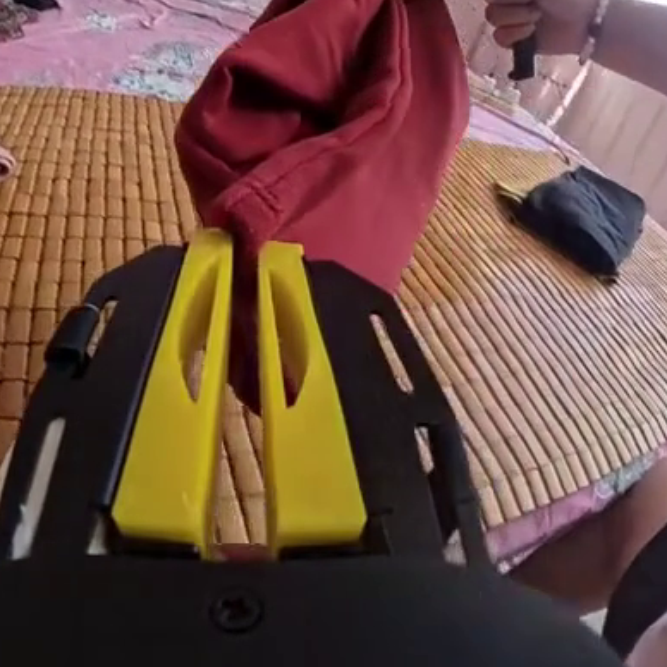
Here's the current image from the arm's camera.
The spot at (492, 138) lies at roughly 120 centimeters from the camera.
Of the spot at (291, 507) and the spot at (618, 540), the one with the larger depth is the spot at (618, 540).
The depth at the spot at (477, 239) is 78 centimeters.
The z-distance from the camera to the spot at (499, 380) is 57 centimeters.
The depth of the spot at (50, 550) is 6 centimeters.
The distance of the spot at (499, 380) from the spot at (618, 540) is about 24 centimeters.
